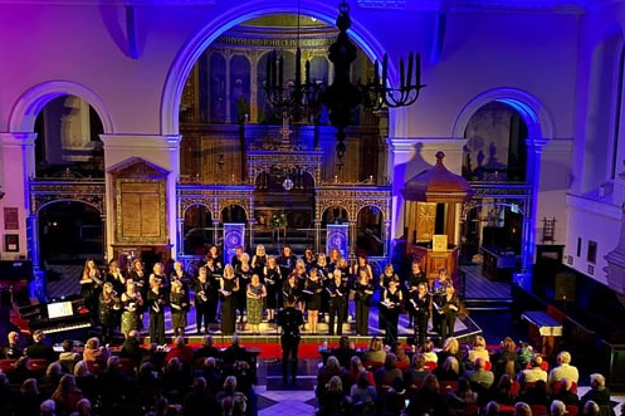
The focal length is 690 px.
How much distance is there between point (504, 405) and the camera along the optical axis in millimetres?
8948

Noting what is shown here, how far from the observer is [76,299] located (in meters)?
14.4

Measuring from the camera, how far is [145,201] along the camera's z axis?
1696 cm

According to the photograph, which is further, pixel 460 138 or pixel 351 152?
pixel 351 152

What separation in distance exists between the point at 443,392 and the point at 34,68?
42.3 feet

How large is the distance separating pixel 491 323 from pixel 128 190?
30.4 ft

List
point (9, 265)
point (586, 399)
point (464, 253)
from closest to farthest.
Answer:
point (586, 399) < point (9, 265) < point (464, 253)

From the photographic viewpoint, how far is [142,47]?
16852 mm

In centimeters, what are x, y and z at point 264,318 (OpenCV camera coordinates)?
(-106, 245, 1521)

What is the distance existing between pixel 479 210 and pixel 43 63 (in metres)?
13.8

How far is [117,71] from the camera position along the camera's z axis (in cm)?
1689

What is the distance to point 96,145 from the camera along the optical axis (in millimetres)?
23001

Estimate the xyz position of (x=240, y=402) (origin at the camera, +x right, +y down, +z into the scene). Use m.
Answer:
(-0.88, 2.40, 8.40)

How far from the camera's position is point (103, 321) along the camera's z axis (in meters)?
13.5

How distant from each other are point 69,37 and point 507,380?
42.5 ft

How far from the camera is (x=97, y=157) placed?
72.5 ft

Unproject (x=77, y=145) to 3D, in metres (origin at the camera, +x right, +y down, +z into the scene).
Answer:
(-7.86, -2.10, 23.05)

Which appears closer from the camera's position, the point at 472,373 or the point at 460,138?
the point at 472,373

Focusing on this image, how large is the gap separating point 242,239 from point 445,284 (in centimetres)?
577

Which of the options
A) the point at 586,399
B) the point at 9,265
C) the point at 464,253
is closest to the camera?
the point at 586,399

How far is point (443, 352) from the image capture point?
10303mm

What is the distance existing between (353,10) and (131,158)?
6.55m
